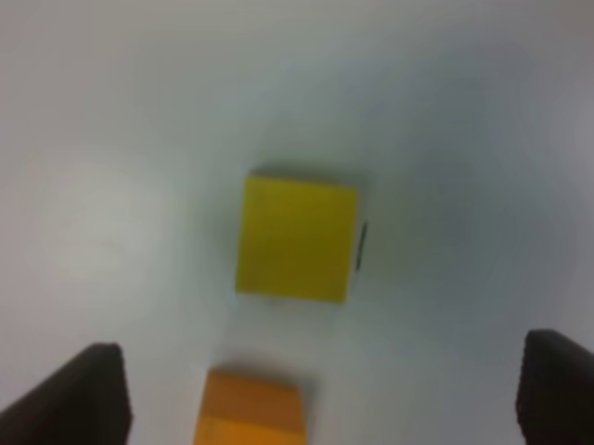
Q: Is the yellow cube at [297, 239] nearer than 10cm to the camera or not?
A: No
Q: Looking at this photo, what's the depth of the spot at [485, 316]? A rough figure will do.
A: The camera is 24cm from the spot at [485, 316].
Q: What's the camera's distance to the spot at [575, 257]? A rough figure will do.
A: The depth is 24cm.
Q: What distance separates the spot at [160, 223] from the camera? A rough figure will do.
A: Estimated at 23cm.
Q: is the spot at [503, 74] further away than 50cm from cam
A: No
